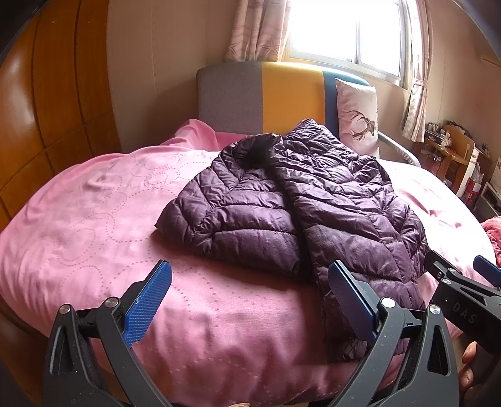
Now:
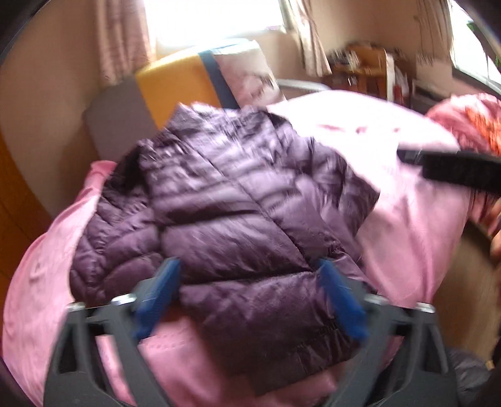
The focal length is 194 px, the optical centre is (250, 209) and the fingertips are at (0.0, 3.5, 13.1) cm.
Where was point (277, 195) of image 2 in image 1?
[390, 234]
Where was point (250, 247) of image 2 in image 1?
[376, 258]
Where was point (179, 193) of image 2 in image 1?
[323, 199]
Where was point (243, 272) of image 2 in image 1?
[368, 271]
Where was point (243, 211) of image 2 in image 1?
[371, 235]
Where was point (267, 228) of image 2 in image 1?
[385, 251]
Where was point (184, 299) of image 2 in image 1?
[322, 276]
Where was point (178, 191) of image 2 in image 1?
[322, 198]
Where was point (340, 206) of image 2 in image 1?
[412, 260]
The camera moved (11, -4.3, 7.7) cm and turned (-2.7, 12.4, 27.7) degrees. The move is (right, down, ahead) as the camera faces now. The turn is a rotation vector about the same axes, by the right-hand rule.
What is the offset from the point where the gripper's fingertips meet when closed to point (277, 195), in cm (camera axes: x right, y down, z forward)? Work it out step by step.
Match in image 1: (390, 234)
Lens distortion: too large to triangulate
Depth by eye ≈ 16.6 cm
Right of the camera = (x - centre x) * depth / focal length = (277 - 250) * 16.6 / 194 = 2.3 cm
Down from the camera = (y - centre y) * depth / focal length = (195 - 209) * 16.6 / 194 = -1.2 cm
Offset = (right, down, depth) - fingertips = (2.3, -1.2, 16.6) - (0.0, 3.5, 13.1) = (2.3, -4.7, 3.5) cm
Between the fingers? no
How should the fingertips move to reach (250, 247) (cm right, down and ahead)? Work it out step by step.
Match in image 1: (376, 258)
Lens distortion: too large to triangulate
Depth by eye ≈ 13.5 cm
Right of the camera = (x - centre x) * depth / focal length = (250 - 250) * 13.5 / 194 = 0.0 cm
Down from the camera = (y - centre y) * depth / focal length = (247 - 209) * 13.5 / 194 = 2.6 cm
Offset = (right, down, depth) - fingertips = (0.0, 2.6, 13.5) - (0.0, 3.5, 13.1) = (0.0, -0.9, 0.4) cm
Between the fingers? maybe
